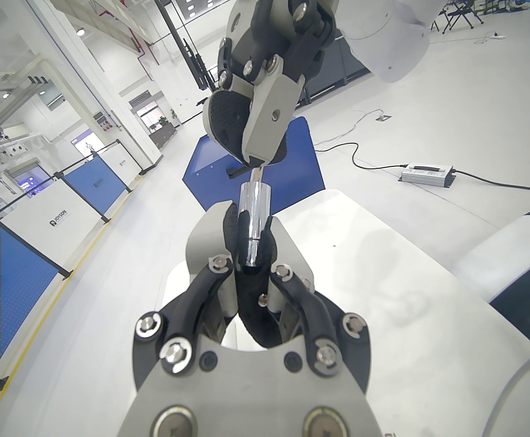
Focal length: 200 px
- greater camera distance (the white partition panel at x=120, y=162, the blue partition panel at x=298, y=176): the white partition panel
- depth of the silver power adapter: 1127 mm
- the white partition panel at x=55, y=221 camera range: 2837 mm
